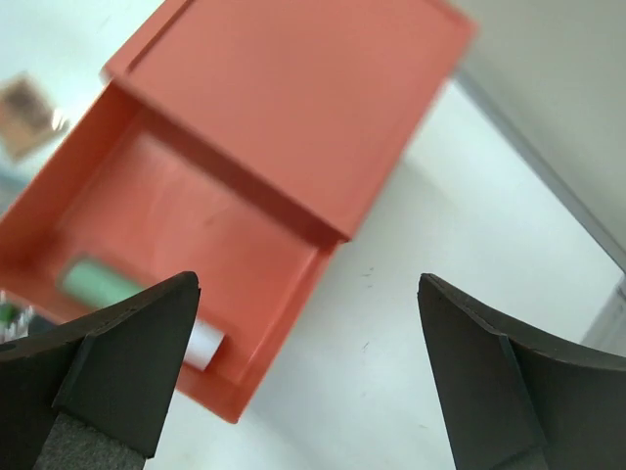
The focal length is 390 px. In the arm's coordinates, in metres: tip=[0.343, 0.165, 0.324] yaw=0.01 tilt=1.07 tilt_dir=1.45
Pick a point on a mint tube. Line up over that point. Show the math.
Mint tube: pixel (103, 284)
Spot straight below the gripper: (268, 293)
Offset right in the picture ≈ -0.114 m
Offset up in the picture ≈ 0.003 m
Picture right, in the arm's axes = (cos(yaw), sin(yaw)) = (cos(0.01), sin(0.01)) = (1.000, 0.010)
Picture up, in the arm's axes = (-sin(yaw), cos(yaw)) = (-0.010, 1.000)
Move = offset right * picture right + offset up * picture up = -0.114 * (1.000, 0.010) + 0.003 * (-0.010, 1.000) = (-0.114, 0.002) m
Goal = tip + move = (0.343, 0.165) + (-0.114, 0.002) = (0.229, 0.167) m
Distance to move = sqrt((-0.114)^2 + 0.002^2) = 0.114 m
Already lined up (within 0.02 m)? 0.114 >= 0.02, so no
